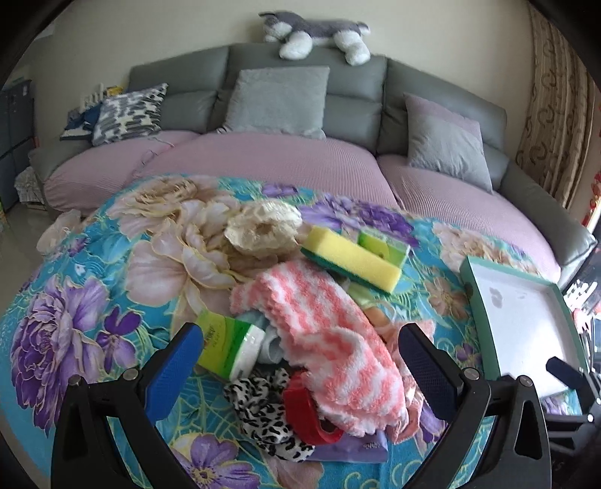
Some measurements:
Say how far the yellow sponge at 352,261 is from the leopard-print scrunchie at 263,418. Report lengths in cm. Digits only. 14.9
Let me know the depth of the teal tray at 478,292. Report lengths in cm. Digits only. 23.4
how far away is the leopard-print scrunchie at 263,418 from the camera in this shot
Report lengths in cm. Digits only. 12.3
The yellow sponge at 352,261 further away than the green tissue pack at 228,347? yes
The pink-and-white striped fuzzy sock at 323,338 or pixel 299,113: which one is nearer the camera? pink-and-white striped fuzzy sock at 323,338
